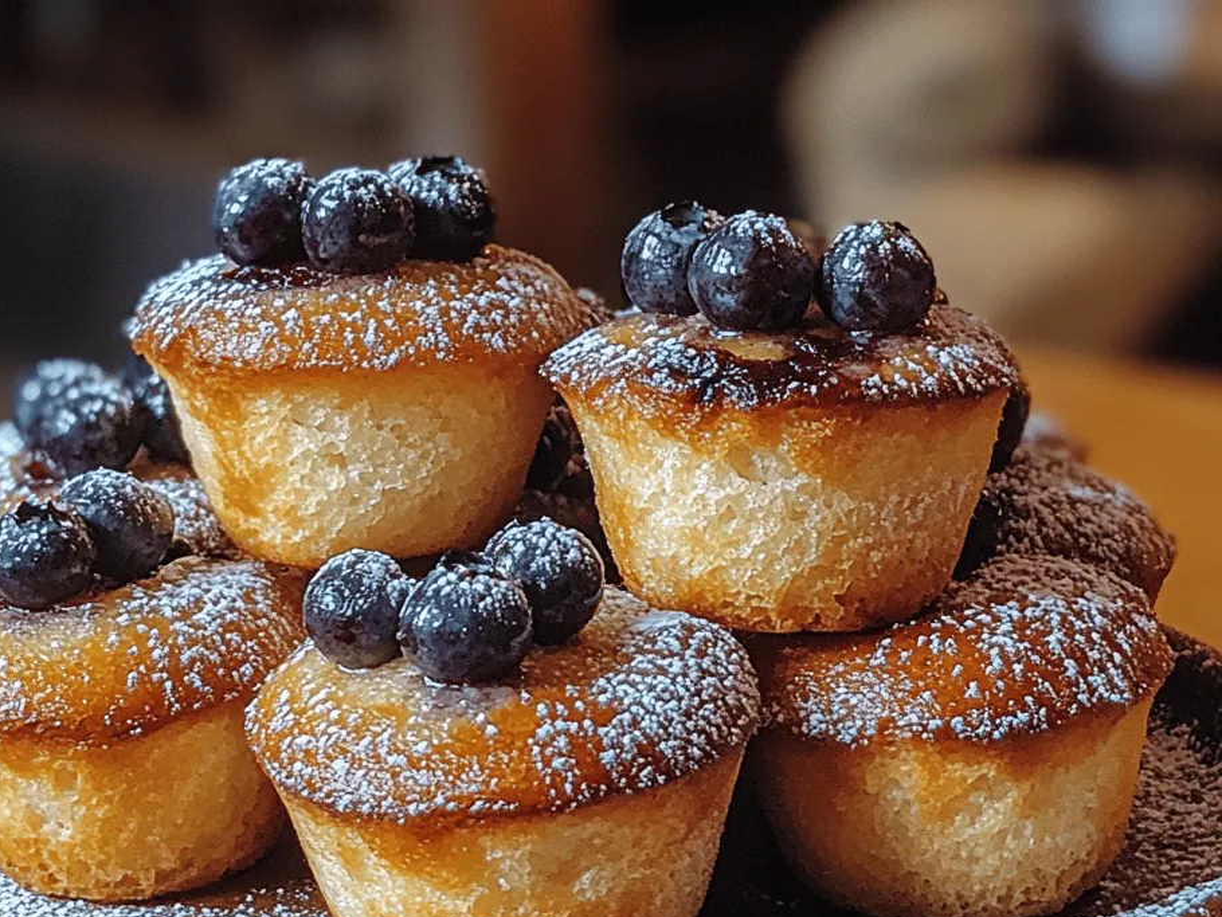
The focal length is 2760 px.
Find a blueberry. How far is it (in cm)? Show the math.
Position in the image: (466, 623)
Edge pixels: (402, 616), (533, 629)
Apparent size = √((533 − 402)² + (629 − 616)²) = 132 px
Actual size ≈ 1.5 cm
Depth = focal length × actual size ÷ apparent size = 2760 × 1.5 ÷ 132 = 31.4 cm
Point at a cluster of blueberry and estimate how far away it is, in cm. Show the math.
Position in the image: (775, 271)
Edge pixels: (622, 258), (935, 285)
Apparent size = √((935 − 622)² + (285 − 258)²) = 314 px
Actual size ≈ 3.6 cm
Depth = focal length × actual size ÷ apparent size = 2760 × 3.6 ÷ 314 = 31.6 cm
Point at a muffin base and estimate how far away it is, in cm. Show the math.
Position in the image: (525, 888)
Edge pixels: (331, 908), (711, 870)
Apparent size = √((711 − 331)² + (908 − 870)²) = 382 px
Actual size ≈ 4.2 cm
Depth = focal length × actual size ÷ apparent size = 2760 × 4.2 ÷ 382 = 30.3 cm
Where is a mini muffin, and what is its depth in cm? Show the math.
Position in the image: (517, 802)
Edge pixels: (302, 835), (740, 760)
Apparent size = √((740 − 302)² + (835 − 760)²) = 444 px
Actual size ≈ 4.9 cm
Depth = focal length × actual size ÷ apparent size = 2760 × 4.9 ÷ 444 = 30.5 cm
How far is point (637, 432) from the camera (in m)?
0.326
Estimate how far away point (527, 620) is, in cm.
30.4
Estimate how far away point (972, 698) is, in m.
0.315
